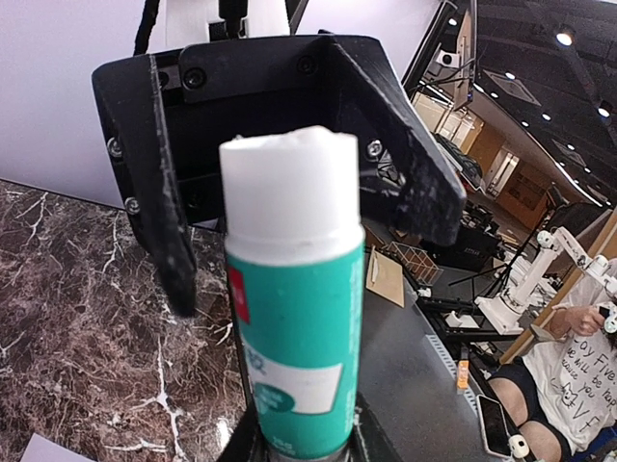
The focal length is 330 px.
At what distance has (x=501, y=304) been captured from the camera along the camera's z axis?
86.6 cm

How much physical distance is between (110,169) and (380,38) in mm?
662

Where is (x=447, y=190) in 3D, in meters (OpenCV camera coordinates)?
(0.033, -0.010, 0.069)

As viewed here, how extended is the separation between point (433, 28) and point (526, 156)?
16.302 feet

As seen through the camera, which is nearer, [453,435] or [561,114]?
[453,435]

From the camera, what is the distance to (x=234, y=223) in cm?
4.8

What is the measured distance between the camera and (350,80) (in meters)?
0.098

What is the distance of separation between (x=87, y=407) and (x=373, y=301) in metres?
0.619

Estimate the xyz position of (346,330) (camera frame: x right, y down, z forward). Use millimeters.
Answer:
(8, 16, 53)

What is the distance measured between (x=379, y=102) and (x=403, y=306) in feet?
2.500

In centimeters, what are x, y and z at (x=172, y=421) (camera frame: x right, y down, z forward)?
(-15.3, 22.5, 33.1)

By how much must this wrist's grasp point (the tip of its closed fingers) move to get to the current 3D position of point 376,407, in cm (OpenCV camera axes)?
(12.0, 22.8, 38.1)

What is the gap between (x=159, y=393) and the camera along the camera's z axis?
13.92 inches

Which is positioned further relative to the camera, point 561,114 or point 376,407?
point 561,114

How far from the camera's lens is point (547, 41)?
107.34 inches

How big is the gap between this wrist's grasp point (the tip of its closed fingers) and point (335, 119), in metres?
0.099

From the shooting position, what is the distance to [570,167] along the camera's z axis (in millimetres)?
4365

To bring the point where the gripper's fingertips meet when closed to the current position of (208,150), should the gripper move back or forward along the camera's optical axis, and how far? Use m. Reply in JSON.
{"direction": "forward", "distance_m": 0.029}

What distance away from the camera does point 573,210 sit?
2.091m

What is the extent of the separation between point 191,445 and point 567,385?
94.1 centimetres

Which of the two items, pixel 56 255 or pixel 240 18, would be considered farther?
pixel 56 255

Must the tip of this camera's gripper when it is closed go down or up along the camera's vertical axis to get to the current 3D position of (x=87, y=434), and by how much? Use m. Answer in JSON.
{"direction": "down", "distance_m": 0.167}

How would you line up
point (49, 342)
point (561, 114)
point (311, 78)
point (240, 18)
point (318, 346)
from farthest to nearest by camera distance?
point (561, 114), point (49, 342), point (240, 18), point (311, 78), point (318, 346)

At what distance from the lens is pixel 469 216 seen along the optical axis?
348.5 cm

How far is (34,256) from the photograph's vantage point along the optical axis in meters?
0.415

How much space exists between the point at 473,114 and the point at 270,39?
534.6 centimetres

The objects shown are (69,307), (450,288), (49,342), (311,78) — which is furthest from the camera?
(450,288)
